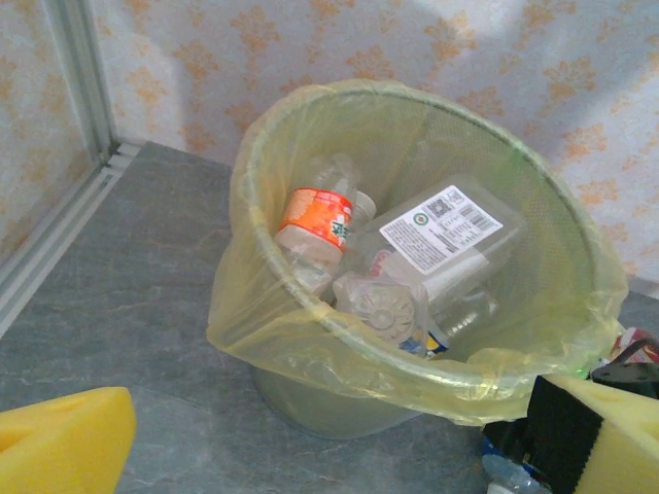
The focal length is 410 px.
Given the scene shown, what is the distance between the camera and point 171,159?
2.039ft

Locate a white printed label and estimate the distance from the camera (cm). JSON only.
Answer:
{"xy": [443, 230], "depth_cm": 33.6}

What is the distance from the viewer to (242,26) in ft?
1.55

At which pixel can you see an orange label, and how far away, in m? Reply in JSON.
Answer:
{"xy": [321, 215], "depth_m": 0.323}

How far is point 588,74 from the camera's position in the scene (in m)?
0.44

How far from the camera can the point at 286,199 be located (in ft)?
1.10

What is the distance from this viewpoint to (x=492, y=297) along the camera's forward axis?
37.6 centimetres

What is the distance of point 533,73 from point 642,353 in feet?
1.28

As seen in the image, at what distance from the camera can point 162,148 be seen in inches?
24.74

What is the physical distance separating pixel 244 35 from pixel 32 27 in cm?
23.2

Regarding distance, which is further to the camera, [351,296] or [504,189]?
[504,189]

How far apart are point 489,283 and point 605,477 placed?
345 mm

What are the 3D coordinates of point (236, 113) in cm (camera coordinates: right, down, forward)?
(-12.4, -18.9, 56.7)

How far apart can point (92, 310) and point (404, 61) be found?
0.46 metres

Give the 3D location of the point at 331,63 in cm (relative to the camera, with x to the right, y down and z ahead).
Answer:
(0.8, -22.4, 48.8)

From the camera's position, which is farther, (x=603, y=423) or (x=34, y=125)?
(x=34, y=125)

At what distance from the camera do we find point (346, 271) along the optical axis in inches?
12.96

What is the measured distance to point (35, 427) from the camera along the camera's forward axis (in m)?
0.07

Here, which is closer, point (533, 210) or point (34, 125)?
point (533, 210)
